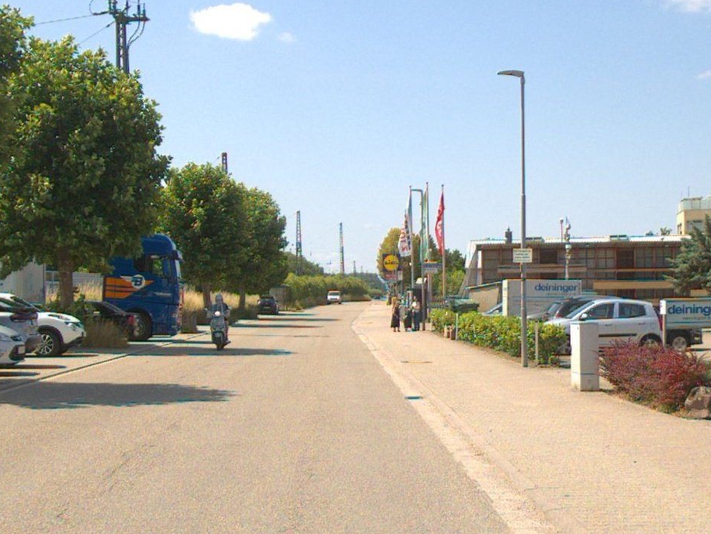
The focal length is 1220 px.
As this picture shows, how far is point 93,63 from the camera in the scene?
121 ft

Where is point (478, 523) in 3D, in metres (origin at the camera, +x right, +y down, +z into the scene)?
(0.85, 1.67, 8.33)

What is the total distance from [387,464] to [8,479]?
11.2 feet

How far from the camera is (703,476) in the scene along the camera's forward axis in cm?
1020

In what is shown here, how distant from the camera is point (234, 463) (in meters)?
11.4

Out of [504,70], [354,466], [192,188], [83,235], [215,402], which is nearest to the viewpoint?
[354,466]

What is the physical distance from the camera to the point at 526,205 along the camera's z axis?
27.9 metres

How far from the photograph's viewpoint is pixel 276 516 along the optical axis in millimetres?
8575

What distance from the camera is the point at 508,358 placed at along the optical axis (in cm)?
3085

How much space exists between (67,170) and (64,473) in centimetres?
2613

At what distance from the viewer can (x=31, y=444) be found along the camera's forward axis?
43.1 feet

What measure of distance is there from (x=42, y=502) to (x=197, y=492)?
1.23 m

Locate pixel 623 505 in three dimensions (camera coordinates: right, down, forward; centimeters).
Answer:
(193, 163, 867)

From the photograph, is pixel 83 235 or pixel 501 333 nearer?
pixel 501 333

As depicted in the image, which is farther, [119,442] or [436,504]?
[119,442]

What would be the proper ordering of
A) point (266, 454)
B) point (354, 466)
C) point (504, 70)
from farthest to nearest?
1. point (504, 70)
2. point (266, 454)
3. point (354, 466)

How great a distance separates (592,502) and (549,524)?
0.75 m

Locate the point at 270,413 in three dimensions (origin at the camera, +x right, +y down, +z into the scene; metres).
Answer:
(-1.15, 1.91, 16.66)

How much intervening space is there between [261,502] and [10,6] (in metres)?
14.0

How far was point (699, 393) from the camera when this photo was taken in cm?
1563

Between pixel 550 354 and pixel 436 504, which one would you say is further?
pixel 550 354

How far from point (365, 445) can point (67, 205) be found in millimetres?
25128

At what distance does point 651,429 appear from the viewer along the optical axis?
1390cm
